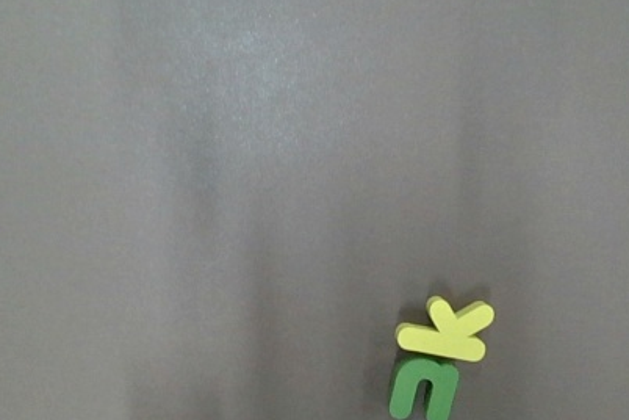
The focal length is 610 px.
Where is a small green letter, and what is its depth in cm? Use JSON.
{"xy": [415, 370], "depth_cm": 22.3}
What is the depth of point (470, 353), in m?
0.224
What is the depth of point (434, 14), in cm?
21.6
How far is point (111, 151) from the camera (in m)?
0.212
